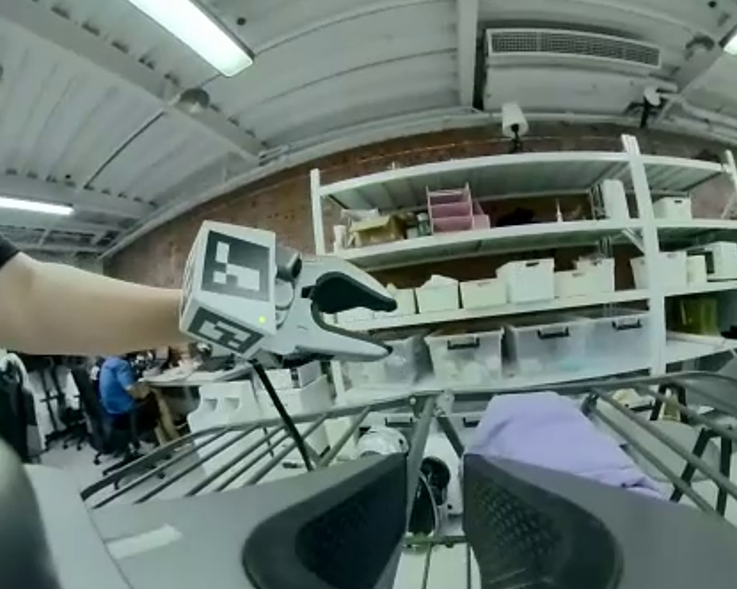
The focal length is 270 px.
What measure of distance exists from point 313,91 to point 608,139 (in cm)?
246.1

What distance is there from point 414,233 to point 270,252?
1445mm

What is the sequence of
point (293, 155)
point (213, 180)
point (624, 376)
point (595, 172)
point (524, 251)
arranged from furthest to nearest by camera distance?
point (213, 180), point (293, 155), point (524, 251), point (595, 172), point (624, 376)

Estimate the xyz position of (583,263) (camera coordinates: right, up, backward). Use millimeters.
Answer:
(1301, 230, -1327)

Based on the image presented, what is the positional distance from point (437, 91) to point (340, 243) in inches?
63.93

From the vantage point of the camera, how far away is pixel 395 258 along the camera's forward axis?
1.788 metres

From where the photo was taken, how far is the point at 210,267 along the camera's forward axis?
19.1cm

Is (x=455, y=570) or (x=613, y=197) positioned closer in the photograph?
(x=455, y=570)

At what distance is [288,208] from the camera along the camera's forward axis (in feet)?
8.223

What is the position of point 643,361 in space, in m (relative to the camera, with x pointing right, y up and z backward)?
(1.529, -0.345, -0.986)

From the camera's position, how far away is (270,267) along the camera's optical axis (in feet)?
0.741

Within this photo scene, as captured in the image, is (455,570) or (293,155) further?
(293,155)

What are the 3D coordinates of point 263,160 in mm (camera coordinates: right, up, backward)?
(-1033, 1277, -2510)

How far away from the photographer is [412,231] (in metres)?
1.597

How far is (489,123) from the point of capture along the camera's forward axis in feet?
6.189

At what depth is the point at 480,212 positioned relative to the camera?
4.734ft

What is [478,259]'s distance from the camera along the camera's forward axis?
1.908 metres

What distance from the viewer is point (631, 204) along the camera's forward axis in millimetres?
1440

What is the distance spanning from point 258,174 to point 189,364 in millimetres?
2017

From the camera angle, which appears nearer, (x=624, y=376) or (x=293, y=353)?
(x=293, y=353)

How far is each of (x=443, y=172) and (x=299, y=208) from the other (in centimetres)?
145.3

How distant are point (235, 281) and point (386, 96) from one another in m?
2.535

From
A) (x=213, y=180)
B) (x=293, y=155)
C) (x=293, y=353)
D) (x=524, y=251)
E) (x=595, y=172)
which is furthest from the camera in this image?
(x=213, y=180)
